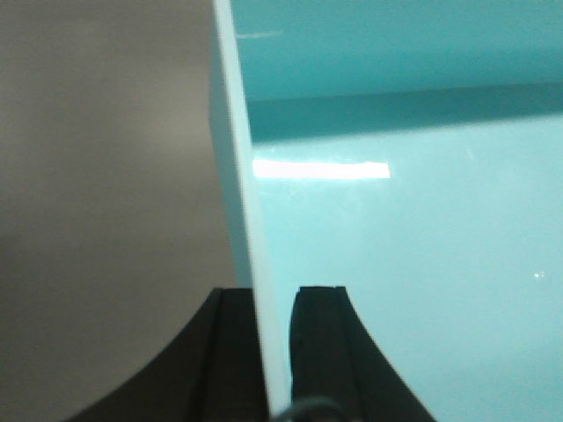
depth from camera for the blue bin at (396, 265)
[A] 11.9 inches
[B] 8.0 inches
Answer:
B
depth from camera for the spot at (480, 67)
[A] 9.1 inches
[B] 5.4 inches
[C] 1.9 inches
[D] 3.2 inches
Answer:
A
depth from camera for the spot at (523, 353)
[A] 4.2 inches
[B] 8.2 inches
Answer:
B
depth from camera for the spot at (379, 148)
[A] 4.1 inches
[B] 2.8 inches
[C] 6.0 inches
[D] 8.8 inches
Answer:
D
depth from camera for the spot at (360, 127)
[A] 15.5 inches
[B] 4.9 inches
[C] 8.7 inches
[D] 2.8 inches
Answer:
C
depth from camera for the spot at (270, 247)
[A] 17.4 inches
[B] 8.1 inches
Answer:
B
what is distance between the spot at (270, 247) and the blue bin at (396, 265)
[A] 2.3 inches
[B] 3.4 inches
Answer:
A
